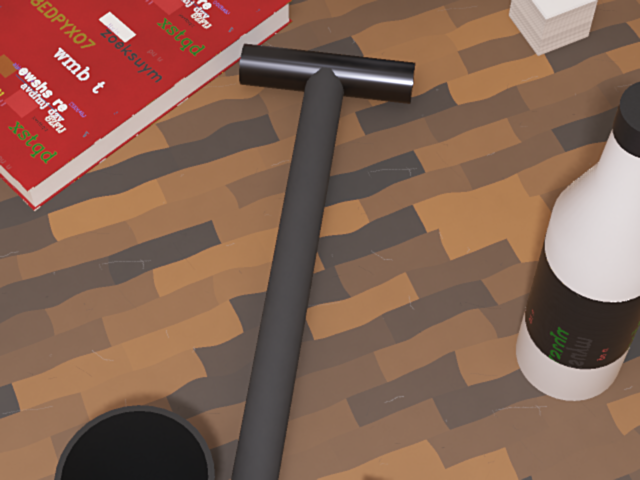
[request] What depth does the camera see the spot at (57, 180) at? Give it in cm. Format: JSON
[reply] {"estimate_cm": 81.0}
[request] What depth does the camera see the hammer @ (299, 226) at? Give it in cm. Format: JSON
[reply] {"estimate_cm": 77.5}
[request] What depth does the camera see the spot at (166, 32) at? Give it in cm. Format: JSON
[reply] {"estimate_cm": 85.6}
[request] What depth does the camera see the spot at (567, 270) at? Give it in cm. Format: JSON
[reply] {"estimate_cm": 64.1}
